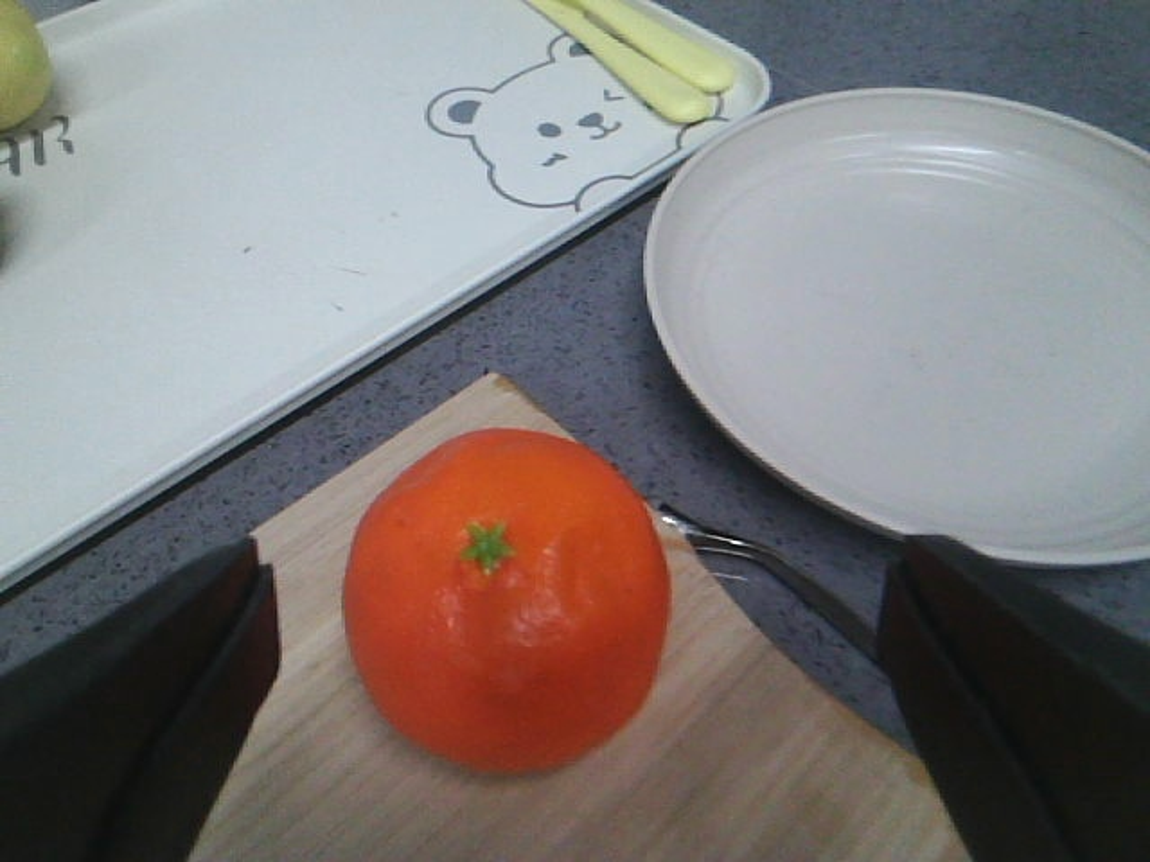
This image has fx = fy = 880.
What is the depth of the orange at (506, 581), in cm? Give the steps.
Real span ≈ 7.0 cm
Edge pixels: (506, 430), (506, 771)
Span in pixels = 771 - 430 = 341 px
Depth = focal length · real span / span in pixels = 880 · 7.0 / 341 = 18.1 cm
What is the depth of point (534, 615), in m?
0.167
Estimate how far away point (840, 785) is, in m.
0.197
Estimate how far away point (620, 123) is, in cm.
36.3
